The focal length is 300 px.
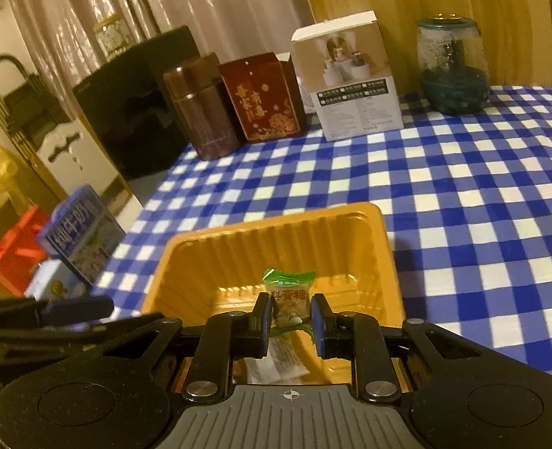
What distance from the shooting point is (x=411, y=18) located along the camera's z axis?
418 millimetres

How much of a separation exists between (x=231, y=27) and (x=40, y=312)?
1.45m

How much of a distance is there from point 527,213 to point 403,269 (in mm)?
163

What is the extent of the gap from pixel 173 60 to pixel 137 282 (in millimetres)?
645

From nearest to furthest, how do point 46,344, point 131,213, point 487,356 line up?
point 487,356
point 46,344
point 131,213

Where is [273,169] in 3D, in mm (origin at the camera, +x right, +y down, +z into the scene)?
(-3, -86, 476)

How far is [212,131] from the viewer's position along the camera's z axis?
1.770ft

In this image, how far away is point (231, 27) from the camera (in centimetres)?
121.4

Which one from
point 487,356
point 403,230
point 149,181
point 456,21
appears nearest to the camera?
point 487,356

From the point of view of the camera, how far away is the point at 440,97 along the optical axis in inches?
16.40

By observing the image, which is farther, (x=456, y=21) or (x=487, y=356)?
(x=456, y=21)

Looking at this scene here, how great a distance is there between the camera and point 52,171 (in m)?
1.03

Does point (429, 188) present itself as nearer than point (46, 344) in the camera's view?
No

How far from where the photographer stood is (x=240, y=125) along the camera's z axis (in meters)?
0.56

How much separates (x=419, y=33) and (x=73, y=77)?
197.3 cm

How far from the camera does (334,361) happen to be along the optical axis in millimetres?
227

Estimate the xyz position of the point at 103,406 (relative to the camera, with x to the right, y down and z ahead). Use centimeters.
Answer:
(-3.5, 3.6, 4.6)

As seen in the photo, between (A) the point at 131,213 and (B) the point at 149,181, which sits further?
(A) the point at 131,213

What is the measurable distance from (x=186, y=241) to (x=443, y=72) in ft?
1.44

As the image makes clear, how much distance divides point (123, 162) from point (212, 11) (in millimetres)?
864

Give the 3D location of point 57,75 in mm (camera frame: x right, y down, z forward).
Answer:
(-1478, -996, 1476)

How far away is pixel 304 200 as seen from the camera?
39.7cm

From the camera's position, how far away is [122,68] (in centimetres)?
64.9
